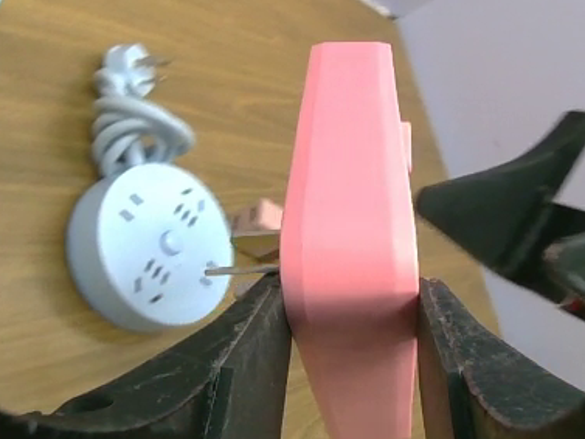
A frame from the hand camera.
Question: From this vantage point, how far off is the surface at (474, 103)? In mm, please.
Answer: approximately 898 millimetres

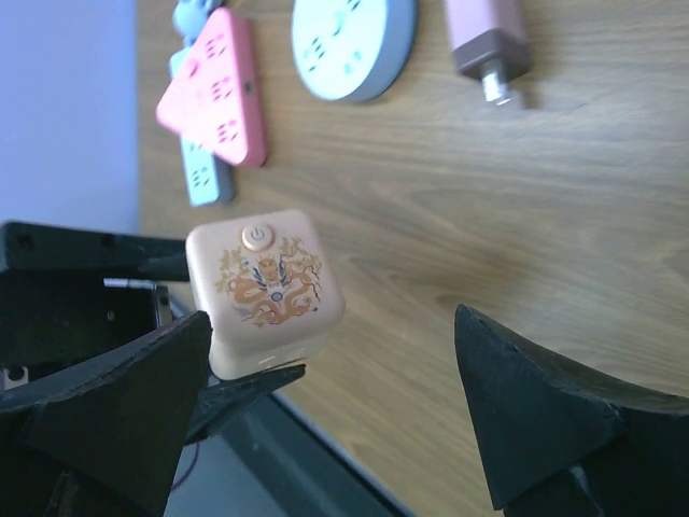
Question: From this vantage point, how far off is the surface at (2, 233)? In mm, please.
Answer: approximately 178 millimetres

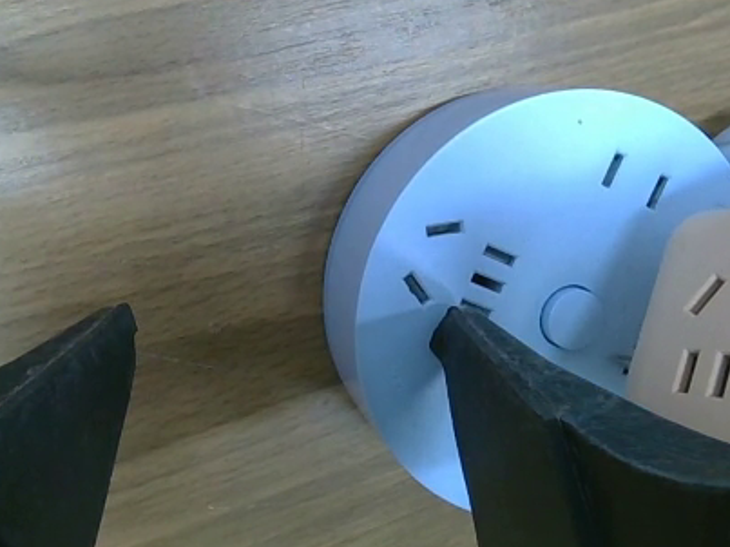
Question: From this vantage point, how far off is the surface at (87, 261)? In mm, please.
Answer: approximately 153 millimetres

